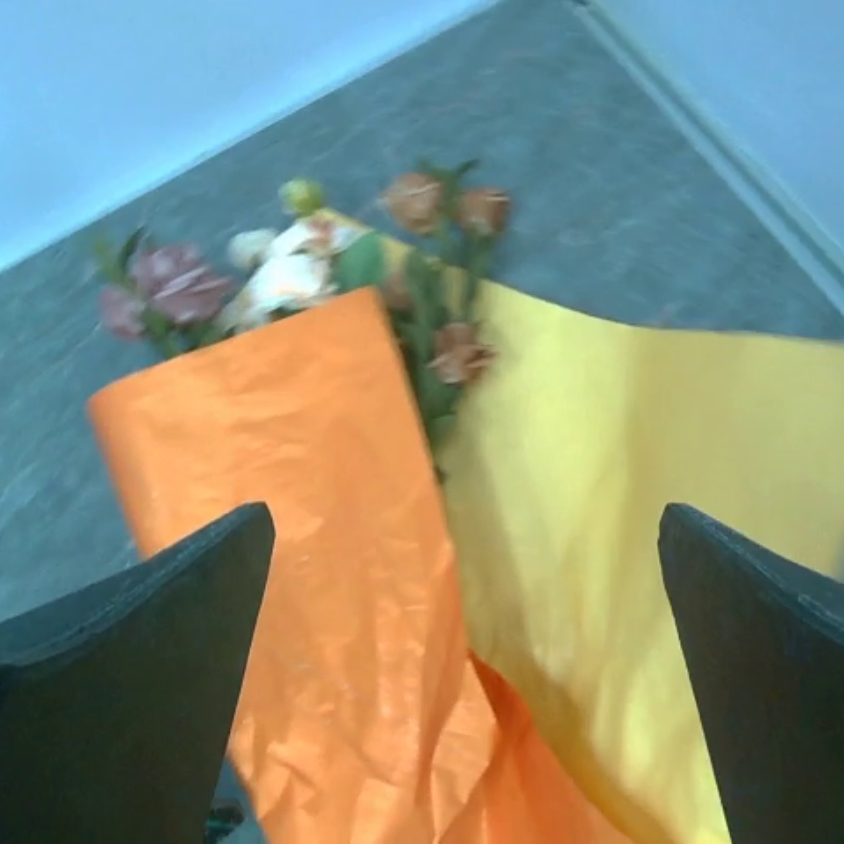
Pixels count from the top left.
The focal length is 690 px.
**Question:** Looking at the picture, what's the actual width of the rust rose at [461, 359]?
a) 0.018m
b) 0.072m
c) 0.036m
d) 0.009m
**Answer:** c

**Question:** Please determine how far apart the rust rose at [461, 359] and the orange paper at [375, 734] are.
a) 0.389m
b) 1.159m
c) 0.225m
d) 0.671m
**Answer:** c

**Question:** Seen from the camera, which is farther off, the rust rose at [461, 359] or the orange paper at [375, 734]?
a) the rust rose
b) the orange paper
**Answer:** a

